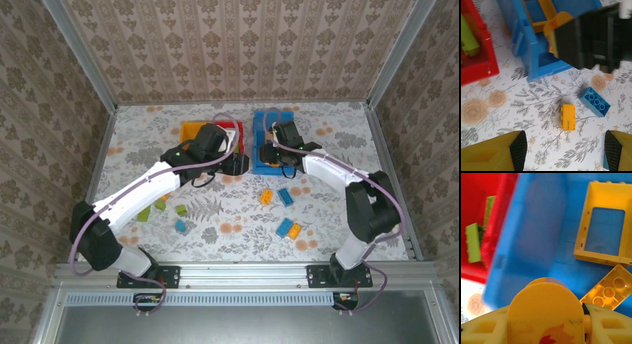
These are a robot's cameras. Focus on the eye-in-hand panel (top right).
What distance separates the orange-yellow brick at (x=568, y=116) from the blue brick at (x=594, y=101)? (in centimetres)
About 7.3 cm.
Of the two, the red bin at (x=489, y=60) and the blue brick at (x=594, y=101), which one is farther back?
The blue brick.
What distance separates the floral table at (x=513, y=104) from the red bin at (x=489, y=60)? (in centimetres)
About 8.9 cm.
